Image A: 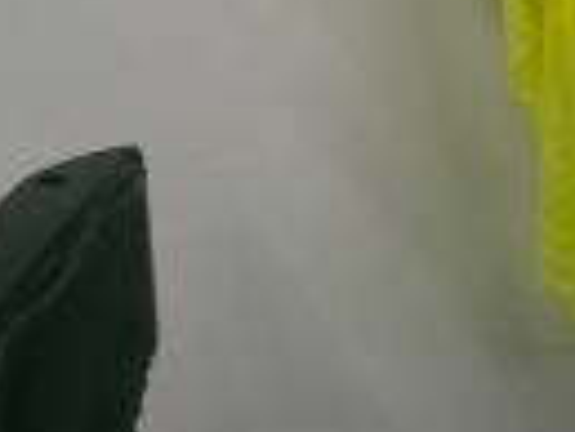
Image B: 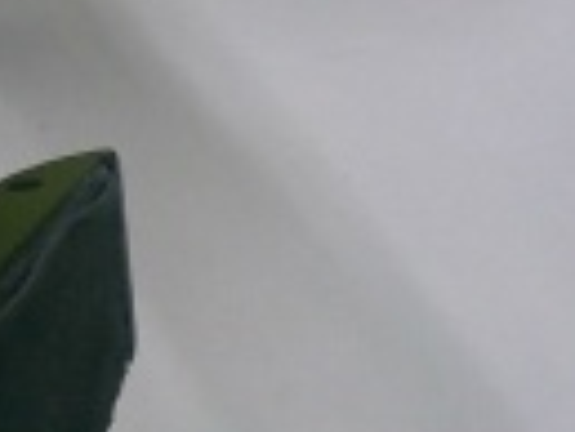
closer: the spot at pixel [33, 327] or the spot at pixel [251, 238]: the spot at pixel [33, 327]
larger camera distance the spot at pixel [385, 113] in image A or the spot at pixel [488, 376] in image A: the spot at pixel [385, 113] in image A
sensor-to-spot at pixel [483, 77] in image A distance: 0.146 meters
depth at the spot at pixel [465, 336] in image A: 0.125 meters
